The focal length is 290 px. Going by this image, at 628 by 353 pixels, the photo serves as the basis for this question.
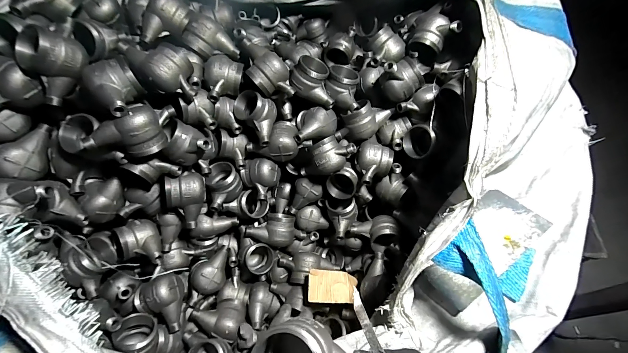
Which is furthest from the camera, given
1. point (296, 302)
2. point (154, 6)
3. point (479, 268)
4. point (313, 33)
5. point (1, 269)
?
point (313, 33)

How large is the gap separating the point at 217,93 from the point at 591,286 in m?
1.42

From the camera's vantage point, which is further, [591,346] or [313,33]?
[591,346]

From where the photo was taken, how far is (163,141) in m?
0.58

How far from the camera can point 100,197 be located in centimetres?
60.8

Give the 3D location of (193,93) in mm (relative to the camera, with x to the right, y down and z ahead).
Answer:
(-251, -173, 595)

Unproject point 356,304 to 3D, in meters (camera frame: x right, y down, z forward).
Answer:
(0.049, 0.149, 0.331)

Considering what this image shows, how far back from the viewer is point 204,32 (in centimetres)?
63.9

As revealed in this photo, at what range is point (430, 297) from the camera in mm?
552

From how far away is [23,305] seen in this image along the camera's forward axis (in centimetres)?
32.2

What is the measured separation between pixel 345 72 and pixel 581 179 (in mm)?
545

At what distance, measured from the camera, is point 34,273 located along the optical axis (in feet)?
1.09

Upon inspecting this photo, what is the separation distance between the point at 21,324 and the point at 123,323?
12.22 inches

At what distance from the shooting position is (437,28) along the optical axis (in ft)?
2.11

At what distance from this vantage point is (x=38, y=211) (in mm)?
525

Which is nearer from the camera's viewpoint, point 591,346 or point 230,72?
point 230,72

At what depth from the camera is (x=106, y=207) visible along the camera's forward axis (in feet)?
2.02

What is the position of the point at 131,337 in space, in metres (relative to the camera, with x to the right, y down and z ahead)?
(-0.387, 0.340, 0.605)

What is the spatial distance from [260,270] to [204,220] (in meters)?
0.20

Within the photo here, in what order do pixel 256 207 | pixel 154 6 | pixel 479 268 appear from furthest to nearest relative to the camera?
pixel 256 207
pixel 154 6
pixel 479 268

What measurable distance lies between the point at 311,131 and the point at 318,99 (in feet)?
0.26

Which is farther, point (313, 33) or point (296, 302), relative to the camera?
point (313, 33)

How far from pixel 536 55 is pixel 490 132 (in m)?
0.20
